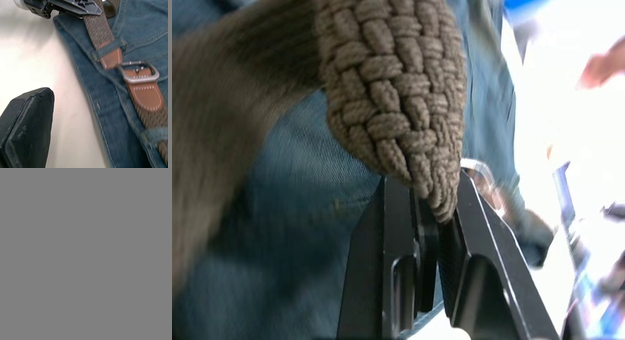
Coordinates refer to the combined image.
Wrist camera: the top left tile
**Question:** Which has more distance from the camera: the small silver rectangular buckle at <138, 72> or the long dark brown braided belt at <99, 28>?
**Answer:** The long dark brown braided belt.

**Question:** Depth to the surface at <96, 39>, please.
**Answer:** Estimated at 21.9cm.

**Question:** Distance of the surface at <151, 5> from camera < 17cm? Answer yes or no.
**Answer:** No

